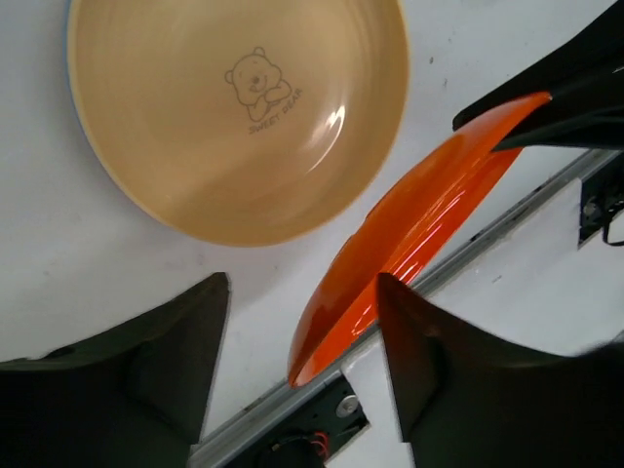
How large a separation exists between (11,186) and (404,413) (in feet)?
0.773

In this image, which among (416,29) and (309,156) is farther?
(416,29)

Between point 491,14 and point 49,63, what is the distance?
0.343 meters

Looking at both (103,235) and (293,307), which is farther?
(293,307)

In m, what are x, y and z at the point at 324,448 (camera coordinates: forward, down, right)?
(0.433, 0.238, 0.011)

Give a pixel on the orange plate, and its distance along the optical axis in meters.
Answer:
(420, 218), 0.127 meters

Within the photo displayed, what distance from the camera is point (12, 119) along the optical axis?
0.202 metres

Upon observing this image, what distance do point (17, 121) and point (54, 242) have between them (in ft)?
0.235

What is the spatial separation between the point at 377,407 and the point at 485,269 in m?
0.215

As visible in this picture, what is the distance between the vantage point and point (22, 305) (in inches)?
9.32

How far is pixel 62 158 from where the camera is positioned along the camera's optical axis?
21.9 centimetres

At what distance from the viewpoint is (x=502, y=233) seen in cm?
46.4

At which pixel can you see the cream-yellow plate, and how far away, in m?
(234, 107), 0.243 m

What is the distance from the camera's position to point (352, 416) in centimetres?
44.5

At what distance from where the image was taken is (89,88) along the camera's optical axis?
18.5cm

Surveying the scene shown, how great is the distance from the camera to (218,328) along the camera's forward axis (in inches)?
5.46

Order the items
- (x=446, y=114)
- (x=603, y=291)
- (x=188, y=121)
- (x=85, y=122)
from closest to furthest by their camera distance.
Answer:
1. (x=85, y=122)
2. (x=188, y=121)
3. (x=446, y=114)
4. (x=603, y=291)

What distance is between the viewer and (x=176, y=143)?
0.752 ft

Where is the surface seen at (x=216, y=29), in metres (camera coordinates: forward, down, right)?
(0.220, -0.122, -0.057)
